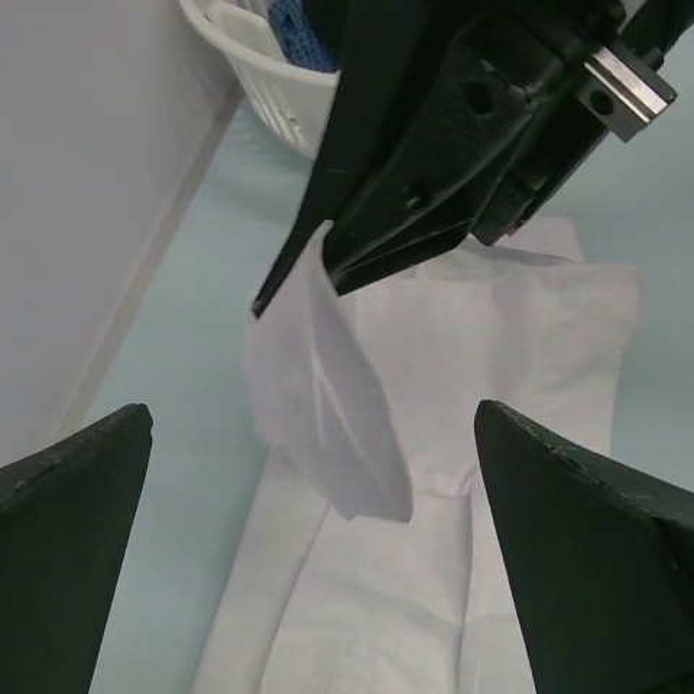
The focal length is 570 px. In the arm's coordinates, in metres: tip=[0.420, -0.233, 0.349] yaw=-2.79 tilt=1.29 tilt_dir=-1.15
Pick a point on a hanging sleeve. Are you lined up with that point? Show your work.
Hanging sleeve: at (334, 420)
Where the gripper would land if it went straight down: (334, 444)
Error right in the picture ≈ 0.001 m
Error up in the picture ≈ 0.006 m
Picture right, in the arm's axes = (cos(yaw), sin(yaw)) = (cos(-2.79), sin(-2.79)) = (-0.939, -0.344)
Picture up, in the arm's axes = (-sin(yaw), cos(yaw)) = (0.344, -0.939)
Move = error right * picture right + error up * picture up = 0.001 * (-0.939, -0.344) + 0.006 * (0.344, -0.939) = (0.001, -0.006) m
Goal = tip + move = (0.420, -0.233) + (0.001, -0.006) = (0.421, -0.239) m
Distance to move = sqrt(0.001^2 + (-0.006)^2) = 0.006 m
Lined up (within 0.02 m)? 0.006 < 0.02, so yes
